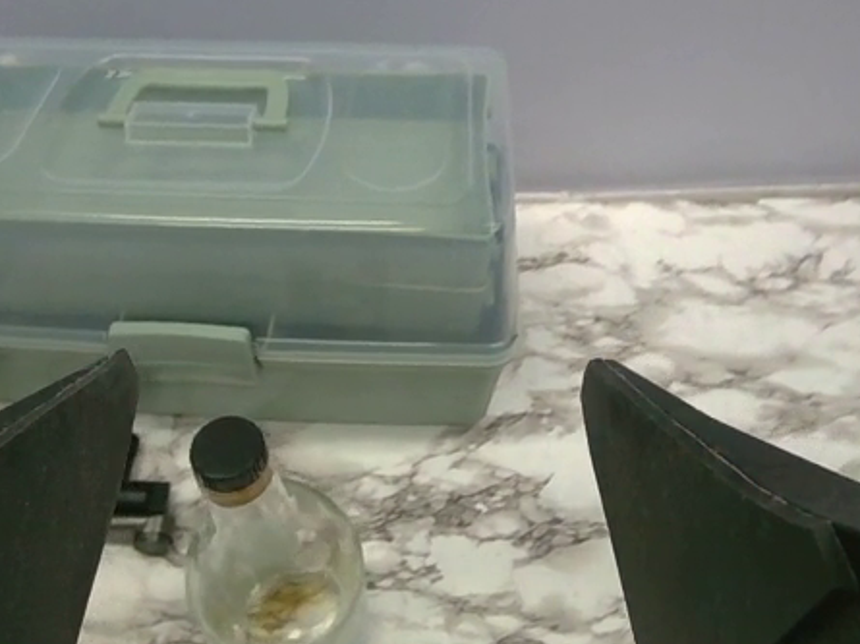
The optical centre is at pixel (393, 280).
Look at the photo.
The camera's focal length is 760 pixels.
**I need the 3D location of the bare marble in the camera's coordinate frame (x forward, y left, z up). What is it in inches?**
(24.6, -14.5, -1.6)

